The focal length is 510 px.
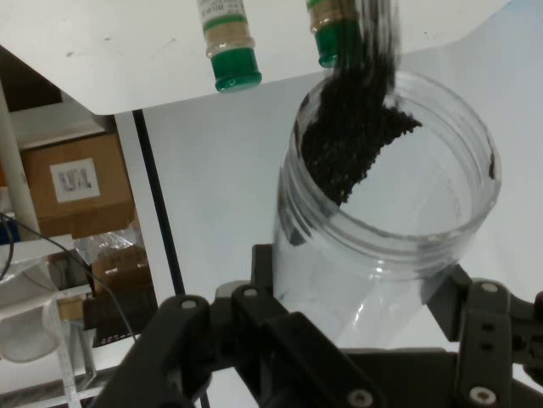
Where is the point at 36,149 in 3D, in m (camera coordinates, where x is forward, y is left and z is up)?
(1.277, 0.580, 0.134)

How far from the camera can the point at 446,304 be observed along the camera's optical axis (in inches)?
6.47

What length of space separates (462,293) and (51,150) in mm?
1280

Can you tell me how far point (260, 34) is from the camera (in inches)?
23.00

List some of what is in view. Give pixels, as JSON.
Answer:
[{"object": "jar", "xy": [382, 256]}]

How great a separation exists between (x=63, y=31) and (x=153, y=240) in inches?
27.06

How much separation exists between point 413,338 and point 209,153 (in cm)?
56.9

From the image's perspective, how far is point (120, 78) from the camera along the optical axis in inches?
24.59

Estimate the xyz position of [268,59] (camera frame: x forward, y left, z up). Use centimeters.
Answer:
(68.3, 0.5, 19.2)

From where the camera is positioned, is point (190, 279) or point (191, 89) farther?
point (190, 279)

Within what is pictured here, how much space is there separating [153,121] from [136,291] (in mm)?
834

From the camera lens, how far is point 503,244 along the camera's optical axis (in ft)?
3.513

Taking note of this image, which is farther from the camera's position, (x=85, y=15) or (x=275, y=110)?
(x=275, y=110)

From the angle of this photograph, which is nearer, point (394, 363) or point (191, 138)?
point (394, 363)

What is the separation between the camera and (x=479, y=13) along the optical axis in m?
0.701

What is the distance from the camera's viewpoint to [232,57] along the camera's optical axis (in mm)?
373

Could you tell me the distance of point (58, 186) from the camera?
50.15 inches

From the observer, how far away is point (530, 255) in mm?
1068
